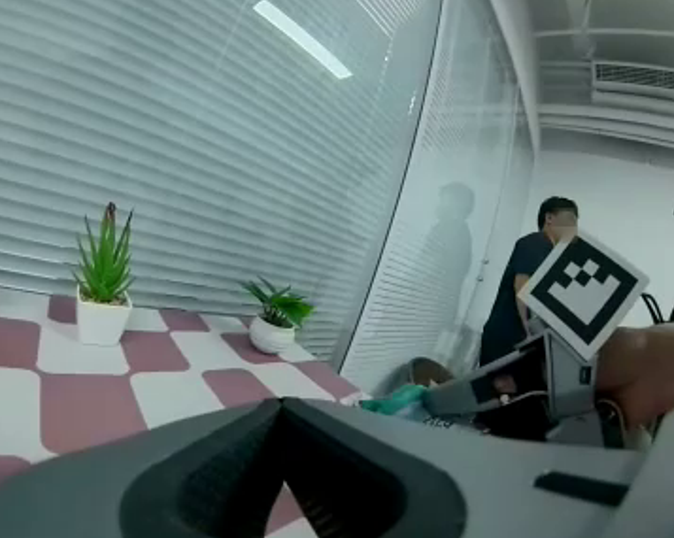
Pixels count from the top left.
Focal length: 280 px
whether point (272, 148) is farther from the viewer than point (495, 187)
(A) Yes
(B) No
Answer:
(B)
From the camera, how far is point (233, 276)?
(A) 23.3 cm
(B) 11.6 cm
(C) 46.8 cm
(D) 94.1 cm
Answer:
(C)
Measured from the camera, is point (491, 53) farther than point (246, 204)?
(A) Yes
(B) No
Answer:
(A)
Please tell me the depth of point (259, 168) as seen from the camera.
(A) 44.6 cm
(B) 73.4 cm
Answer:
(A)
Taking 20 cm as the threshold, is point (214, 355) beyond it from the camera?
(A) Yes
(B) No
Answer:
(A)
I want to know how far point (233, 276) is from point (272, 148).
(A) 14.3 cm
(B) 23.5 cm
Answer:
(B)
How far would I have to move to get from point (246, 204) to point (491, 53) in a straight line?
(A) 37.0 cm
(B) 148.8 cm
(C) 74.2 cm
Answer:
(B)
